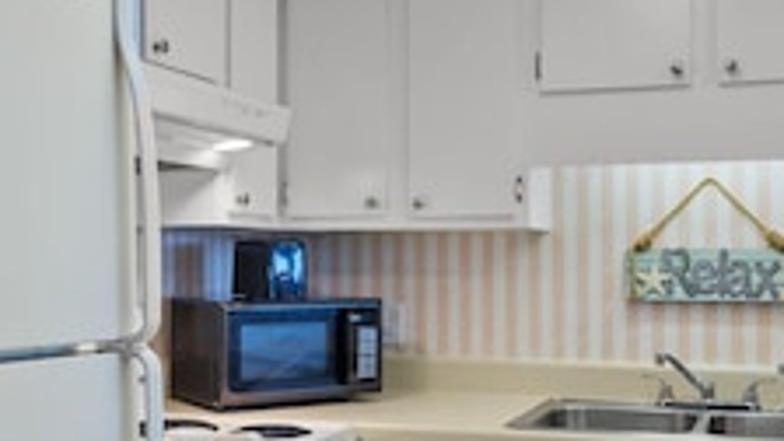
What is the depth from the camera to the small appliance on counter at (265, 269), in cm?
298.1
